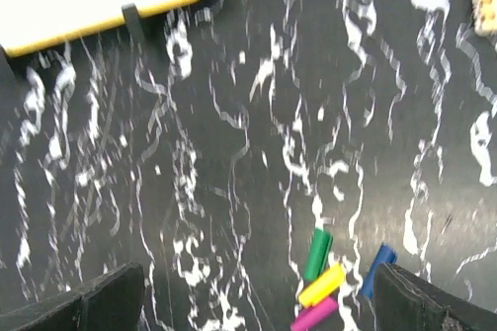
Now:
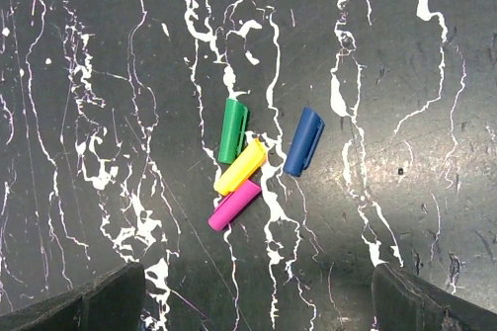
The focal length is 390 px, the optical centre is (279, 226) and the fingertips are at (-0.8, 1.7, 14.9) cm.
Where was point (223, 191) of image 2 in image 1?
[307, 304]
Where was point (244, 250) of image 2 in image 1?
out of view
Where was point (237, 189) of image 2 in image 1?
[319, 304]
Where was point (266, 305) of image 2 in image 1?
out of view
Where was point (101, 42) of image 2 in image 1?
[206, 162]
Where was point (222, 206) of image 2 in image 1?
[304, 316]
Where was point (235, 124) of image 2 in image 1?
[320, 247]
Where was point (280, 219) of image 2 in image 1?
out of view
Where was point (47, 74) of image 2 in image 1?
[156, 180]
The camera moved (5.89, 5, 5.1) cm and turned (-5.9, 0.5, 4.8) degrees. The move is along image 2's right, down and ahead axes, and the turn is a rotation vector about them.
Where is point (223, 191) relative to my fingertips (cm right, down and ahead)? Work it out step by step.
In image 1: (307, 304)
Lens distortion: small
Corrected for the turn = (307, 304) rotated by (5.9, -0.5, -4.8) degrees = (308, 261)
Disparity in x = 308 - 223 = 85 px
Pixels from centre = 308 - 279 = 29 px
Depth = (focal length * move right - pixels from centre * move ahead) / disparity = (390 * 5.89 - 29 * 5.1) / 85 = (2297.1 - 147.9) / 85 = 2149.2 / 85 = 25.3 cm
Right of the camera = (x - centre x) * depth / focal length = (223 - 279) * 25.3 / 390 = -3.6 cm
Down from the camera = (y - centre y) * depth / focal length = (191 - 226) * 25.3 / 390 = -2.3 cm
Offset = (right, down, depth) - fingertips = (-3.6, -2.3, 25.3) - (-0.8, 1.7, 14.9) = (-2.8, -4.0, 10.4) cm
Is that point where the fingertips would close? no
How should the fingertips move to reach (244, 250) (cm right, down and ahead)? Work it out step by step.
In image 1: out of view, so can't triangulate
Estimated depth ≈ 26.4 cm
Right of the camera = (x - centre x) * depth / focal length = (244 - 279) * 26.4 / 390 = -2.4 cm
Down from the camera = (y - centre y) * depth / focal length = (250 - 226) * 26.4 / 390 = 1.6 cm
Offset = (right, down, depth) - fingertips = (-2.4, 1.6, 26.4) - (-0.8, 1.7, 14.9) = (-1.6, -0.1, 11.5) cm
Is that point where the fingertips would close? no
